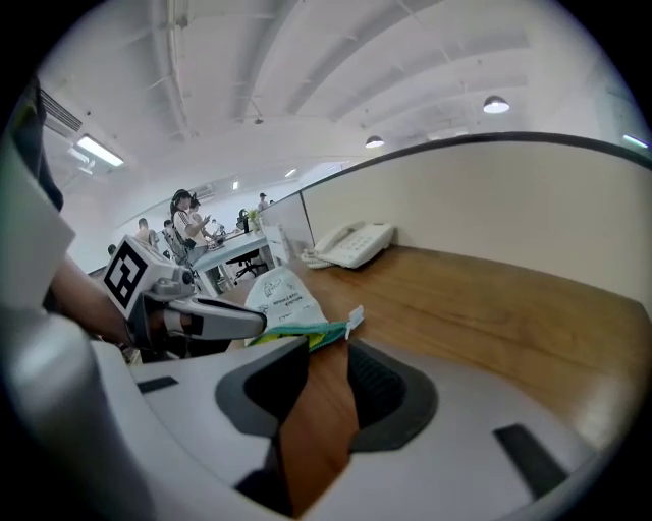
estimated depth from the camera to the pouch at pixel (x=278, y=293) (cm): 26.0
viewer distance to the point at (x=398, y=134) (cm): 444.4
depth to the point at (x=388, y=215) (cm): 44.2
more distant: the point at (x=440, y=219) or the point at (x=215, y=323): point at (x=440, y=219)
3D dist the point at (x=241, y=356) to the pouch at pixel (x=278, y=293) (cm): 20.2
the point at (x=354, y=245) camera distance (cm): 40.5
